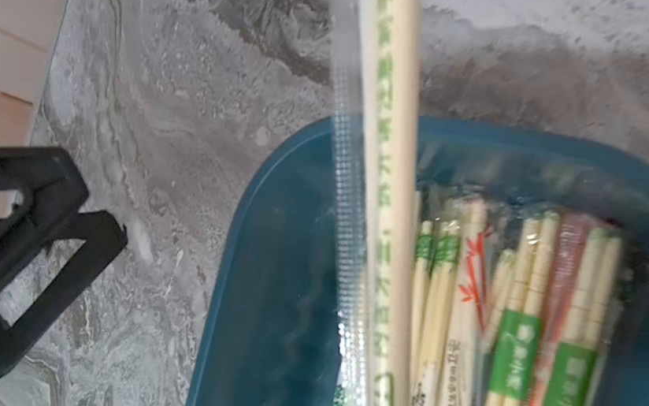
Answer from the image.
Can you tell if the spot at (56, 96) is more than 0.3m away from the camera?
Yes
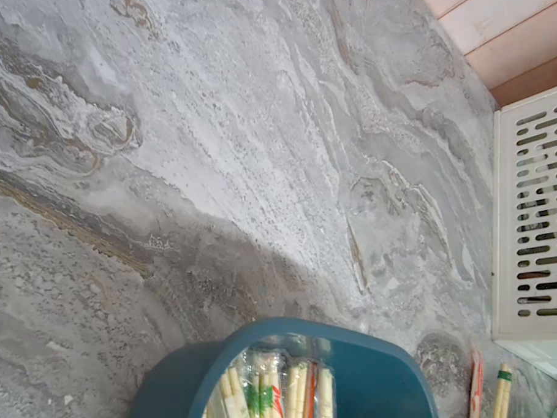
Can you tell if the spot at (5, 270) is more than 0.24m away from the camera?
No
